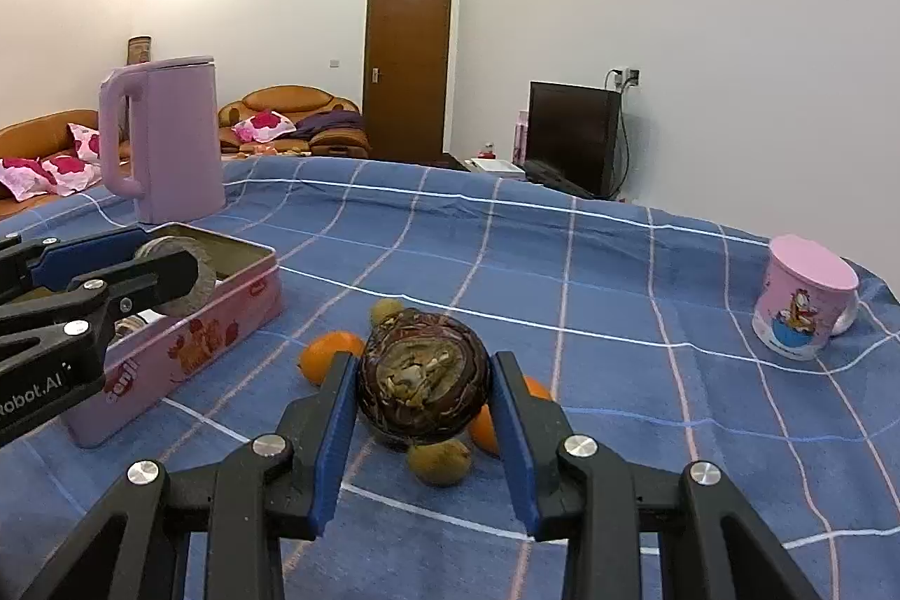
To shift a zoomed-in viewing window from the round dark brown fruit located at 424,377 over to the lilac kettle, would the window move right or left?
left
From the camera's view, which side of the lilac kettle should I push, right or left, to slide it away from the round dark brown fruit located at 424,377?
right
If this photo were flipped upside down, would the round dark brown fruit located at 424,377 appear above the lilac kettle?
yes
